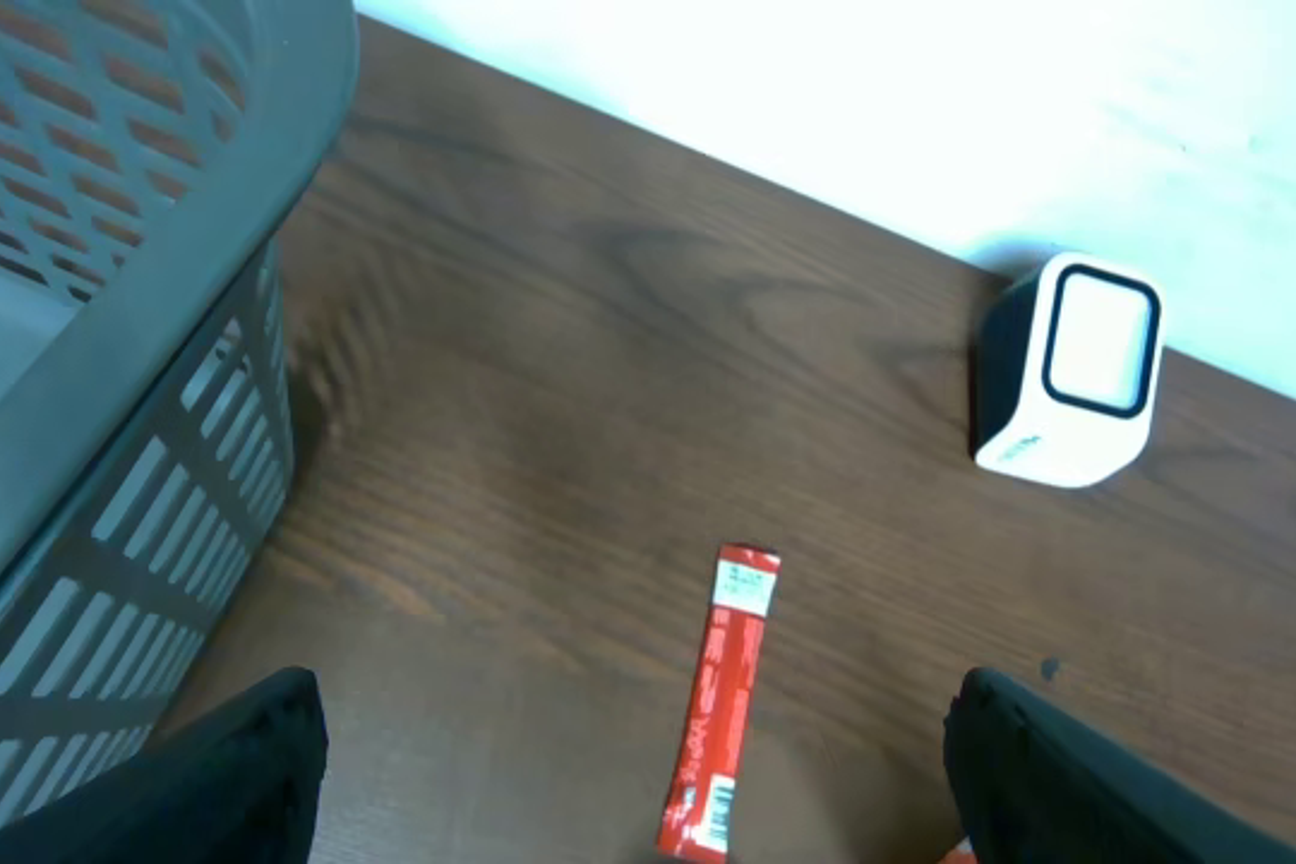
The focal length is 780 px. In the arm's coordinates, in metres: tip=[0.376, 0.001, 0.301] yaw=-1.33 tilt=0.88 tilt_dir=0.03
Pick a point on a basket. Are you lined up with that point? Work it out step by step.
Basket: pixel (97, 135)
Where the gripper would land if lowered vertically: (468, 746)
Error right in the image ≈ -0.146 m
Error up in the image ≈ 0.177 m
Image right, in the arm's axes = (cos(yaw), sin(yaw)) = (cos(-1.33), sin(-1.33)) = (0.238, -0.971)
Image up, in the arm's axes = (-sin(yaw), cos(yaw)) = (0.971, 0.238)
Move = error right * image right + error up * image up = -0.146 * (0.238, -0.971) + 0.177 * (0.971, 0.238) = (0.137, 0.184) m
New position = tip + move = (0.376, 0.001) + (0.137, 0.184) = (0.513, 0.185) m
Length of the move = sqrt(0.137^2 + 0.184^2) = 0.229 m
Lined up (within 0.02 m)? 0.229 >= 0.02, so no
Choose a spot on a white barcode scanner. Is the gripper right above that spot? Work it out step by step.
White barcode scanner: pixel (1069, 349)
Where the gripper would land if lowered vertically: (468, 746)
Error right in the image ≈ 0.319 m
Error up in the image ≈ 0.220 m
Image right, in the arm's axes = (cos(yaw), sin(yaw)) = (cos(-1.33), sin(-1.33)) = (0.238, -0.971)
Image up, in the arm's axes = (-sin(yaw), cos(yaw)) = (0.971, 0.238)
Move = error right * image right + error up * image up = 0.319 * (0.238, -0.971) + 0.220 * (0.971, 0.238) = (0.290, -0.257) m
New position = tip + move = (0.376, 0.001) + (0.290, -0.257) = (0.666, -0.256) m
Length of the move = sqrt(0.290^2 + (-0.257)^2) = 0.387 m
Lined up (within 0.02 m)? 0.387 >= 0.02, so no
